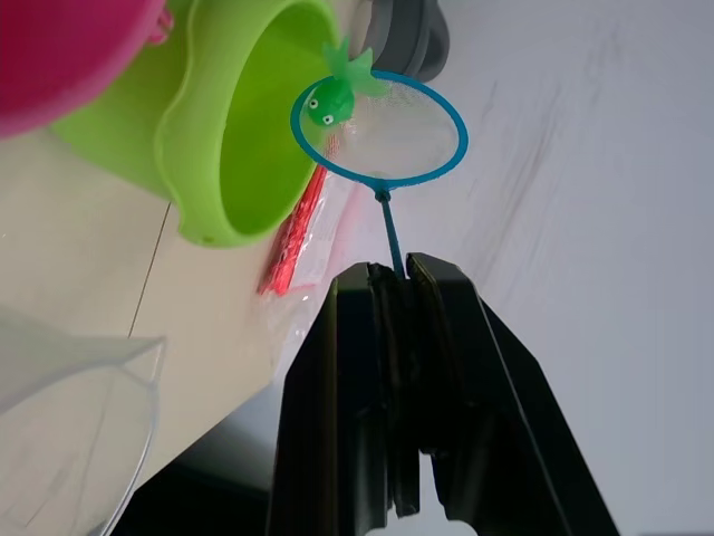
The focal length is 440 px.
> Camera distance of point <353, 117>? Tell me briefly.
Around 18.5 centimeters.
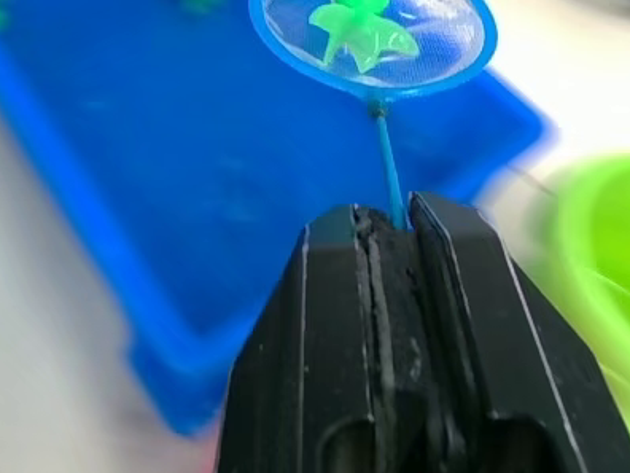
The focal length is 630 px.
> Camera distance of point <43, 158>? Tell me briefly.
Around 23.6 centimeters.
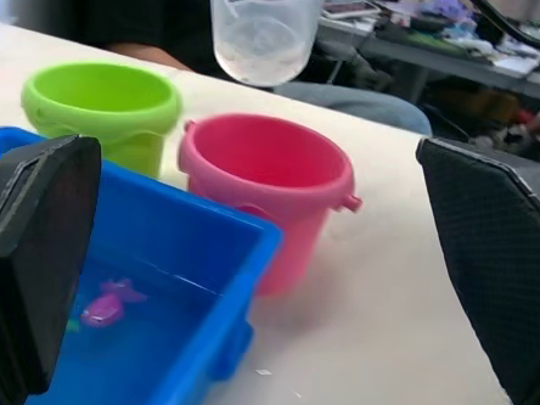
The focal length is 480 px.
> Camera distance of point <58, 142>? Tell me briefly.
Around 7.9 centimeters.
